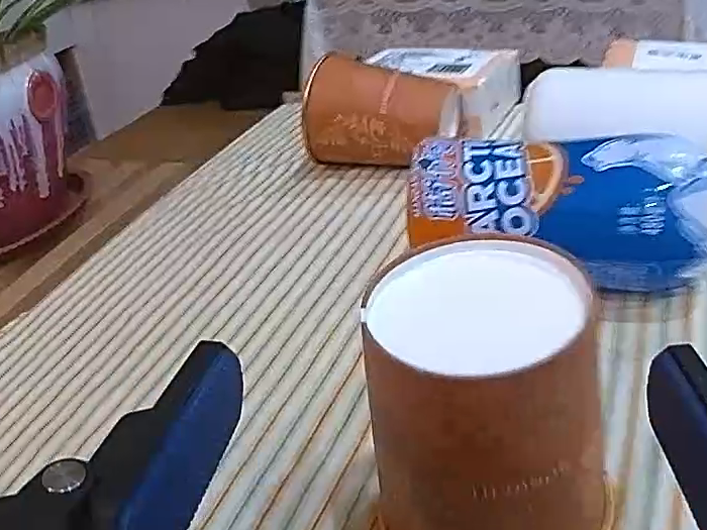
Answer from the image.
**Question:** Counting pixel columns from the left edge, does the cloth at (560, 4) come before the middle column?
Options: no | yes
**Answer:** no

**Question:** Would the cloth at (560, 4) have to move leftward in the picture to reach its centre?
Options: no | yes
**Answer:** yes

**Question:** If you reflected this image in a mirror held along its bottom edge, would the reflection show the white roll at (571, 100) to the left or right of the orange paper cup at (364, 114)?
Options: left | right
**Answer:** right

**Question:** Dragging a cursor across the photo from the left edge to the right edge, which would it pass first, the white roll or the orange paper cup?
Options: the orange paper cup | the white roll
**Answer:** the orange paper cup

